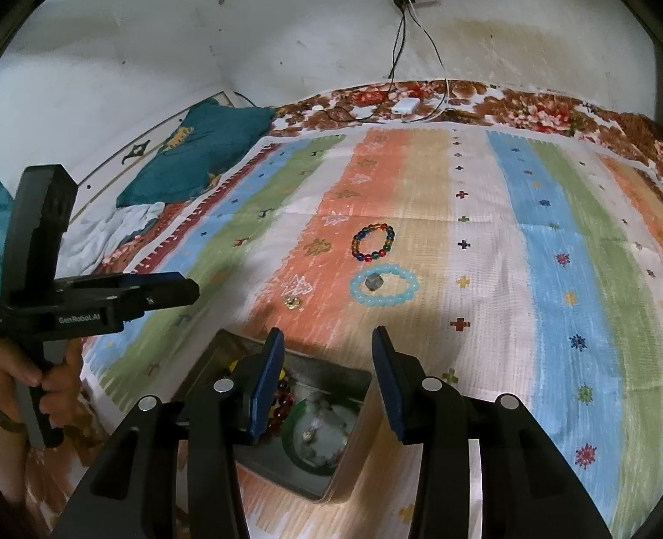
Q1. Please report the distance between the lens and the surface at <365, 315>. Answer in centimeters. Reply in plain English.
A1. The surface at <365, 315> appears at a camera distance of 26.8 centimeters.

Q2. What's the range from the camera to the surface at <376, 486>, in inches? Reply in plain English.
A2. Looking through the camera, the surface at <376, 486> is about 5.7 inches away.

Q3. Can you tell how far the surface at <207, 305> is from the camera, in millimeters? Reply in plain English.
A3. Along the camera's viewing axis, the surface at <207, 305> is 331 millimeters out.

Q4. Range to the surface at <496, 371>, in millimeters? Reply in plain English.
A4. The camera is separated from the surface at <496, 371> by 183 millimeters.

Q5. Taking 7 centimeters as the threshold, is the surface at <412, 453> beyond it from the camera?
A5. Yes

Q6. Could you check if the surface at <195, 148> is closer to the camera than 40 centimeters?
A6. No

